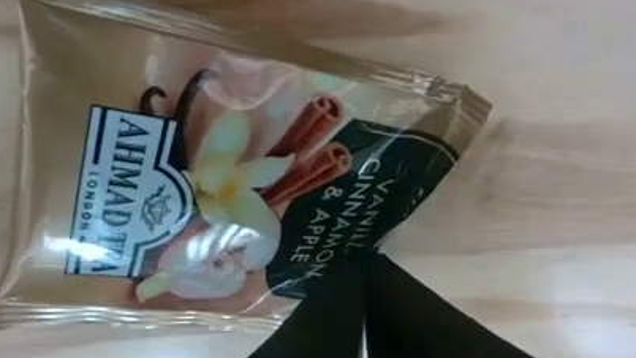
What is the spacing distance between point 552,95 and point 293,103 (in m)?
0.052

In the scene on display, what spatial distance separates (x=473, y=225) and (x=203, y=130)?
63 mm

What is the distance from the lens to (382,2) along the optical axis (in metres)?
0.085

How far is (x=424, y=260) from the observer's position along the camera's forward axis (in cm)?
11.5

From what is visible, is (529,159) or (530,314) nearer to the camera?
(529,159)

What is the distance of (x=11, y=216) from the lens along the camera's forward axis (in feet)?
0.295

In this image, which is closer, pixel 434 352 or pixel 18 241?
pixel 434 352

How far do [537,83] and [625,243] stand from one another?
54 millimetres

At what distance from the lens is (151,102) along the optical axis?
79 millimetres

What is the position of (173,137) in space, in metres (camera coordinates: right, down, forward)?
(-0.023, -0.007, 0.083)

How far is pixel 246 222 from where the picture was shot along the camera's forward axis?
0.306 ft

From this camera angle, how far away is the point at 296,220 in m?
0.096

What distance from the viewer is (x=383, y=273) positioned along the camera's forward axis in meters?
0.095

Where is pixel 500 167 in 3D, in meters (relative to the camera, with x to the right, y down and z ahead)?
(0.037, -0.002, 0.106)

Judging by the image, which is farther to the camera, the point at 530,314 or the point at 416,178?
the point at 530,314

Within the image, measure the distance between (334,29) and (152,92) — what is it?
0.031 metres

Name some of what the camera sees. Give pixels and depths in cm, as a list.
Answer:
- silvery-grey flat square tea sachet [206,195]: 8.9 cm

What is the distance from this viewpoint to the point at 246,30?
0.081m
